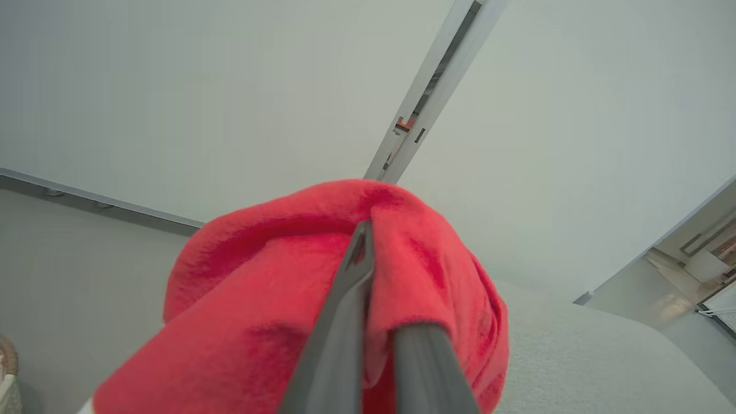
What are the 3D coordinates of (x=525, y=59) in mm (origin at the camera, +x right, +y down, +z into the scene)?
(295, -276, 519)

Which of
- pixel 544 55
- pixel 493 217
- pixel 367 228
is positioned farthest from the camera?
pixel 493 217

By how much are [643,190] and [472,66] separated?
2.007 ft

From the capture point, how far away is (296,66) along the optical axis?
503 mm

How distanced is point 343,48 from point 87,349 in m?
0.67

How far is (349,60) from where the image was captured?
0.51 metres

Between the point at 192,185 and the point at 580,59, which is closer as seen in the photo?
the point at 580,59

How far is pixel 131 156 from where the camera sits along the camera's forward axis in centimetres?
56.6

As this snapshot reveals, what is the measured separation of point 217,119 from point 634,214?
108.9 centimetres

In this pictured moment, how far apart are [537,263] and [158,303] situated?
0.99m

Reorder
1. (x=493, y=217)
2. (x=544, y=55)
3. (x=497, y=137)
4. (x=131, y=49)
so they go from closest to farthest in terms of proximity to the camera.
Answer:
1. (x=131, y=49)
2. (x=544, y=55)
3. (x=497, y=137)
4. (x=493, y=217)

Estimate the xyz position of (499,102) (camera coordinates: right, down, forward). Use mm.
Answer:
(265, -211, 564)

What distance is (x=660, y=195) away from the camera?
74.1 cm

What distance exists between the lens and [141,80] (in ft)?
1.60

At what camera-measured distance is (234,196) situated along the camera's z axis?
646 millimetres

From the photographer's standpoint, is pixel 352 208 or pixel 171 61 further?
pixel 171 61

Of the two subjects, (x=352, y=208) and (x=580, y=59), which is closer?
(x=352, y=208)

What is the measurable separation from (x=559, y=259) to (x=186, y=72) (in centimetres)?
106.0

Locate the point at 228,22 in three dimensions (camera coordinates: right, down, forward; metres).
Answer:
(-0.229, -0.303, 0.451)

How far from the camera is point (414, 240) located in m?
0.09

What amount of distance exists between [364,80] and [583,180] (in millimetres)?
594

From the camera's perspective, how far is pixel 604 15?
1.558 ft

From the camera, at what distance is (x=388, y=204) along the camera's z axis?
10.8cm
